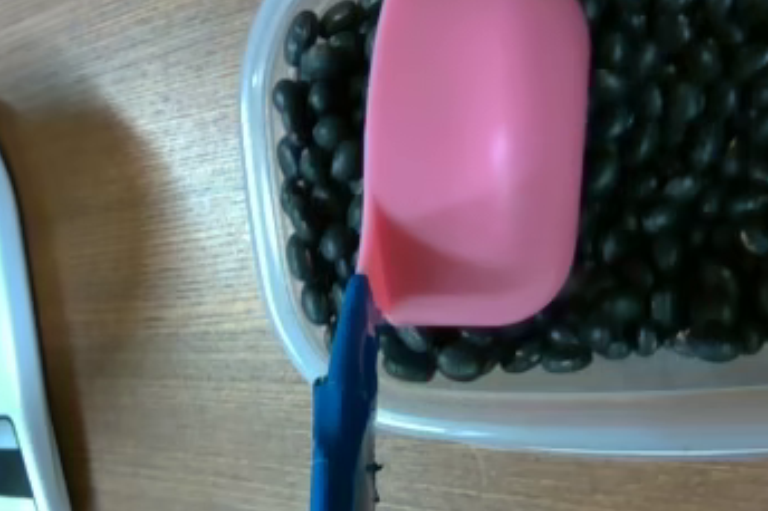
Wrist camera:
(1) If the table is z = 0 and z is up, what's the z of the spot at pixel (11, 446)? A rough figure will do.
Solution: approximately 0.02 meters
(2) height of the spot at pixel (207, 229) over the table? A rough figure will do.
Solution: approximately 0.00 meters
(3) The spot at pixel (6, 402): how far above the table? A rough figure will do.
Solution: approximately 0.02 meters
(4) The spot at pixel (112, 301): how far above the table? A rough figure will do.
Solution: approximately 0.00 meters
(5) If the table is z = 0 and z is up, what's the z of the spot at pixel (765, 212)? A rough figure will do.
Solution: approximately 0.04 meters
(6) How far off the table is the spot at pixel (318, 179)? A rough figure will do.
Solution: approximately 0.07 meters
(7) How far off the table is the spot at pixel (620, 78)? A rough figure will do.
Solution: approximately 0.04 meters
